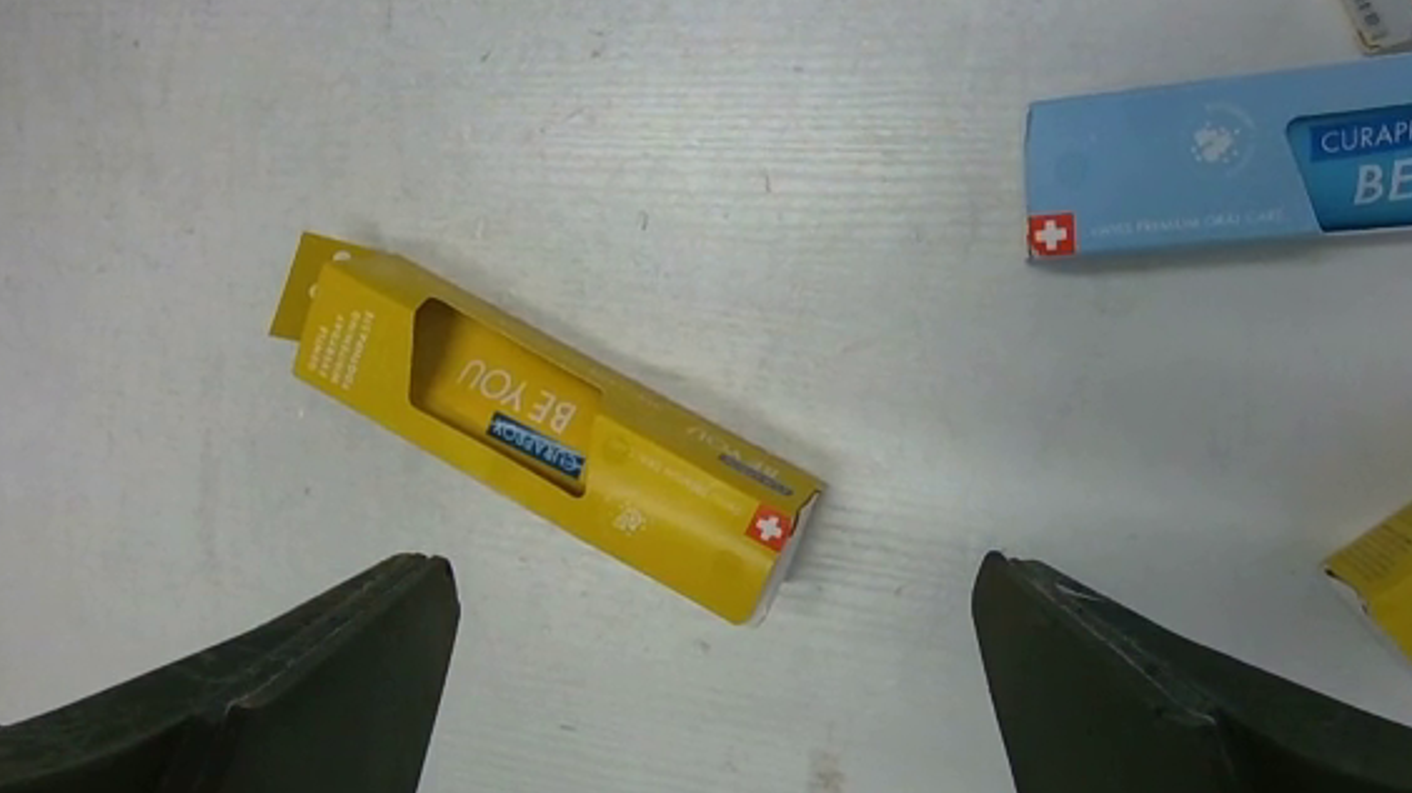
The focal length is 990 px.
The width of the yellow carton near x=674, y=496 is 5 centimetres.
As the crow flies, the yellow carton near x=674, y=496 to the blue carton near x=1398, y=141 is 19 centimetres.
